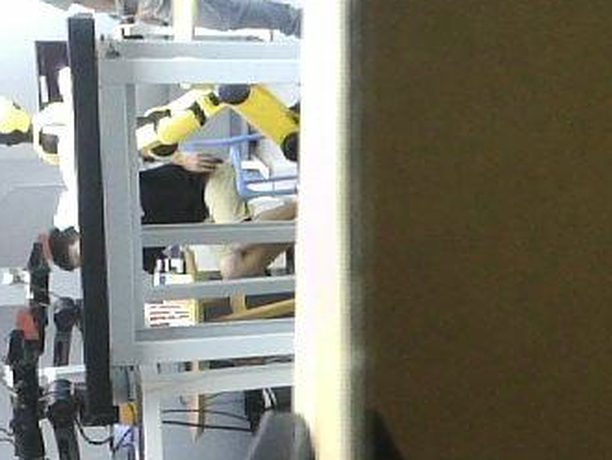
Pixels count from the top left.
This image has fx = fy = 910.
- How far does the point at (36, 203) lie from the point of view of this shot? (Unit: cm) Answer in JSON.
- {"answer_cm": 533.7}
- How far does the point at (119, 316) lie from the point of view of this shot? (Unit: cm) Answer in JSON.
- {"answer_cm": 170.1}
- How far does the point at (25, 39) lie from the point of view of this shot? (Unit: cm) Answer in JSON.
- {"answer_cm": 506.6}
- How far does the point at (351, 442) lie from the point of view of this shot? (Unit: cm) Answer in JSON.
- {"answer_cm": 10.3}
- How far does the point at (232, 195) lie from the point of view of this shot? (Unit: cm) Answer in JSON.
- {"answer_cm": 299.3}
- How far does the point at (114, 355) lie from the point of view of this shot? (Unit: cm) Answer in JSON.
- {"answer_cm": 173.4}
